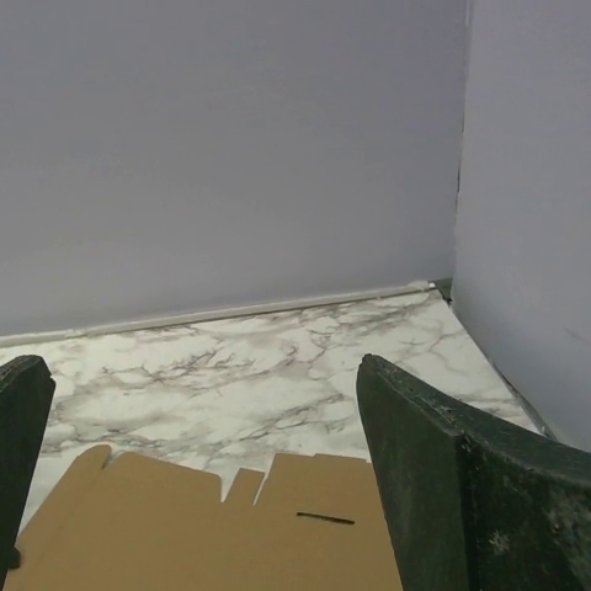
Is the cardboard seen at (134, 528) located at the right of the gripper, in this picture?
no
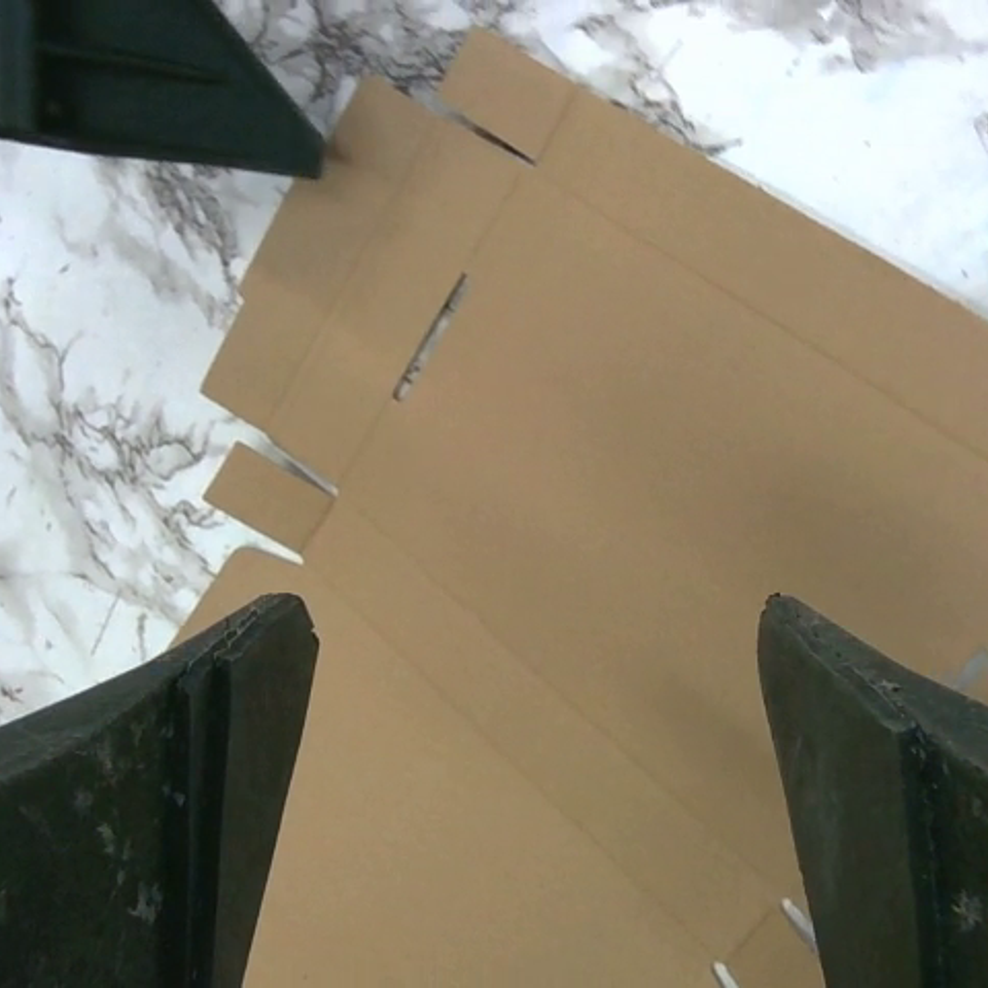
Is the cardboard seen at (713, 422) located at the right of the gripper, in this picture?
yes
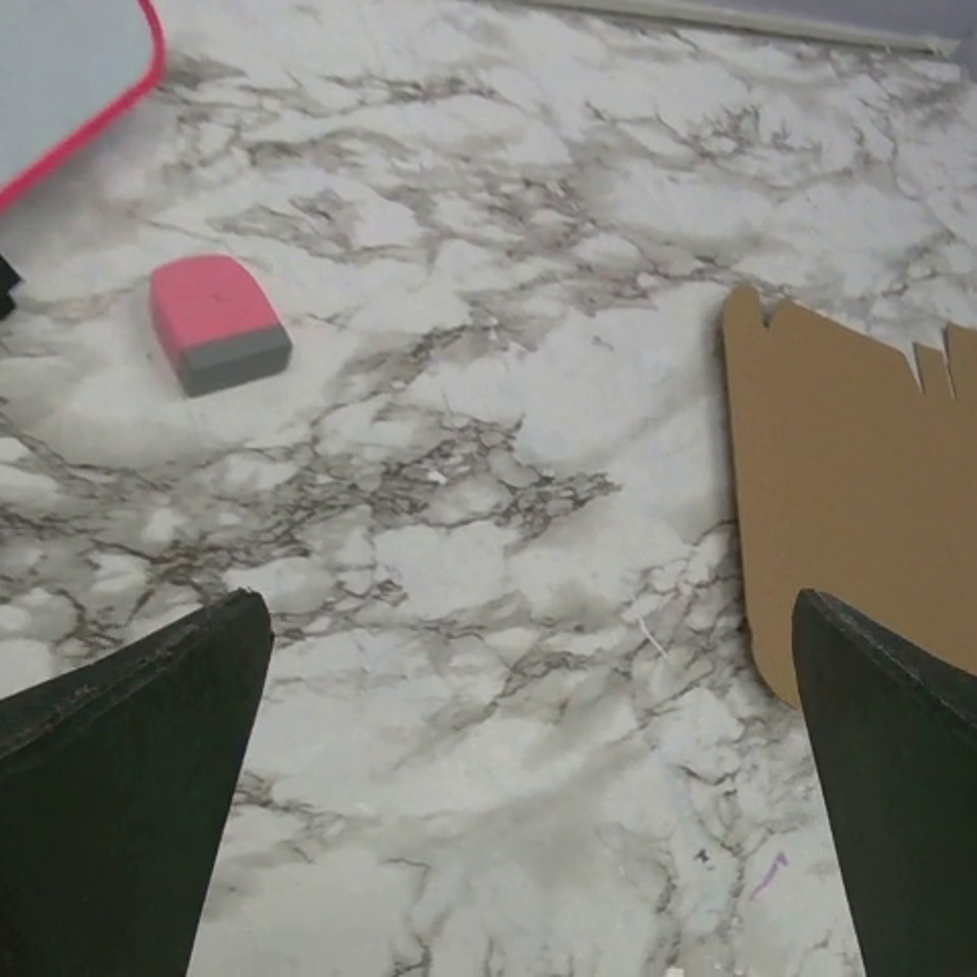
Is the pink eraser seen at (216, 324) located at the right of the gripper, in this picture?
no
